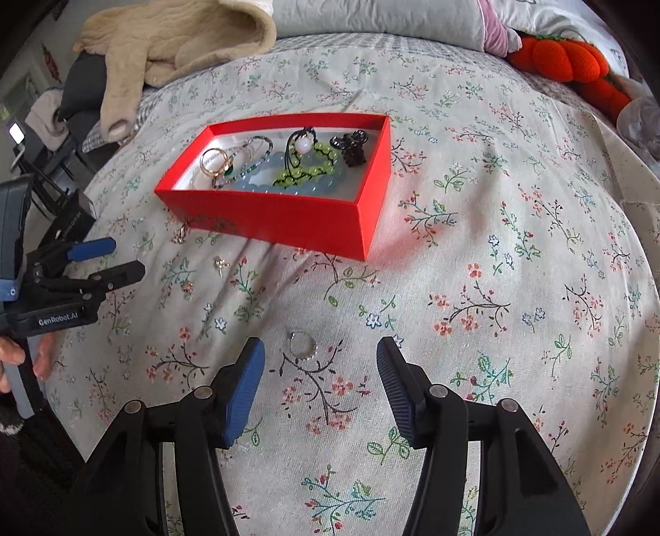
(1) how far is the spot at pixel (244, 236) from the spot at pixel (295, 89) in real life
In cm, please. Digits only.
Solution: 32.0
(2) how far is the spot at pixel (460, 313) from the spot at pixel (358, 151) in real life
In cm, please. Digits only.
Solution: 12.2
(3) how far is the spot at pixel (532, 280) from the spot at pixel (392, 226) in real life
In cm, please. Digits only.
Solution: 11.6
